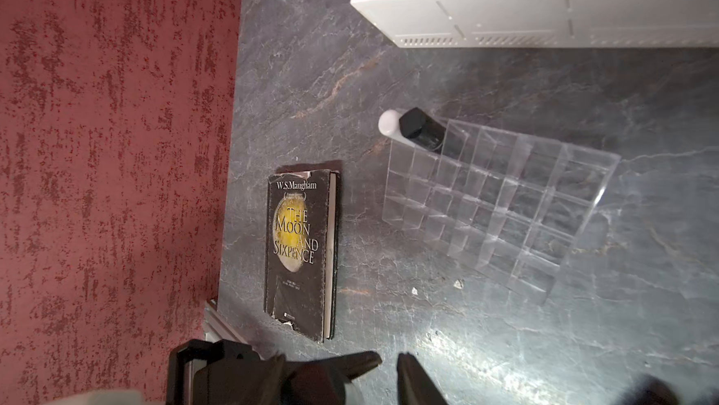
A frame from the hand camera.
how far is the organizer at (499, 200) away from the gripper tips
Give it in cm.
21.4

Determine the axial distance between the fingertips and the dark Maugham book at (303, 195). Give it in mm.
304

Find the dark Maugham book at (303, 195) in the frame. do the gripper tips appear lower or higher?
lower

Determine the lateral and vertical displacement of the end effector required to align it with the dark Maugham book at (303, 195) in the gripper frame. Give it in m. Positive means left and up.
0.052, -0.066

